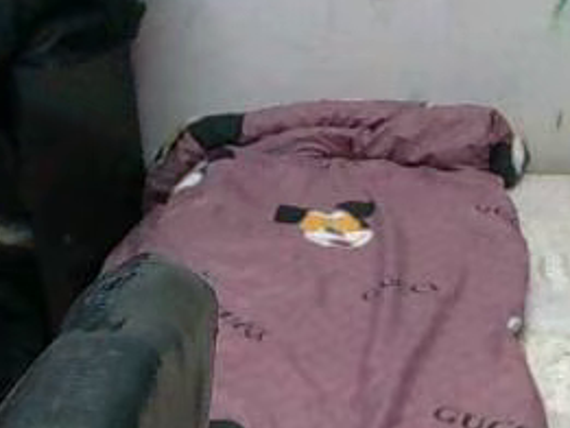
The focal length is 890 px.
Q: What's the camera's distance to the spot at (x=538, y=232) in centimetres?
A: About 117 cm
Q: Say the depth of the spot at (x=317, y=306). Report lengths in centimetres.
A: About 96 cm
Q: What's the camera depth reading for the spot at (x=367, y=158) in centimetres?
A: About 133 cm
Q: How far off is the spot at (x=459, y=250) from whoever took this picture in centimetres?
A: About 106 cm
